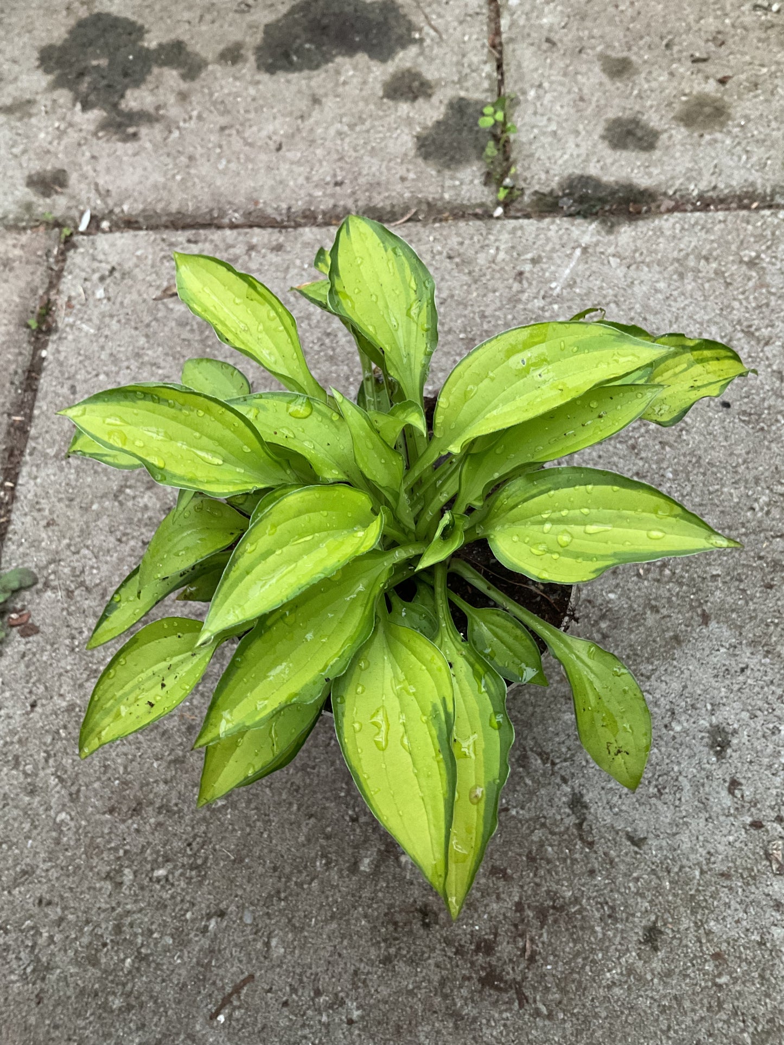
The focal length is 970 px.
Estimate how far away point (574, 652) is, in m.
0.54
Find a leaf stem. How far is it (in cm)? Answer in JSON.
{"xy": [507, 603], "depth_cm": 55.8}
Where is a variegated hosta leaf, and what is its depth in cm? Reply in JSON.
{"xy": [473, 761], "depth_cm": 47.8}
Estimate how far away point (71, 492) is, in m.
0.74
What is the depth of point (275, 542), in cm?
43.4
